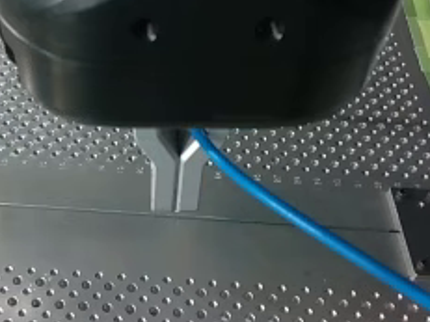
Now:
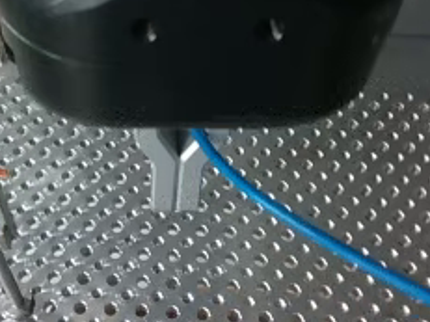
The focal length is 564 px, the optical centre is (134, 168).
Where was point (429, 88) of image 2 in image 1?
[165, 270]
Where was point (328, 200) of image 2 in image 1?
out of view
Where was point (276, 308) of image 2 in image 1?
out of view
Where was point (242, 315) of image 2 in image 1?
out of view
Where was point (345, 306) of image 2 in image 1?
out of view
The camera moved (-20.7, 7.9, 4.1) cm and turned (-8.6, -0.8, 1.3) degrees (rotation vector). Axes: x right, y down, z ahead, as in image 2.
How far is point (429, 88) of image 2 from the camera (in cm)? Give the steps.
Match in image 1: (165, 270)
Lens distortion: small
With the camera's turn undone = (165, 270) rotated by (8.6, 0.8, -1.3) degrees = (174, 184)
Parallax in x = 174 - 429 = -255 px
Pixels from centre = 174 - 134 = 40 px
Depth = (focal length · move right - pixels from centre · move ahead) / parallax = (564 · (-20.7) - 40 · 4.1) / (-255) = (-11674.8 - 164) / (-255) = -11838.8 / (-255) = 46.4 cm
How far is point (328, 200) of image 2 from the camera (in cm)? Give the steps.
Match in image 1: out of view, so can't triangulate
Depth by eye ≈ 41.3 cm
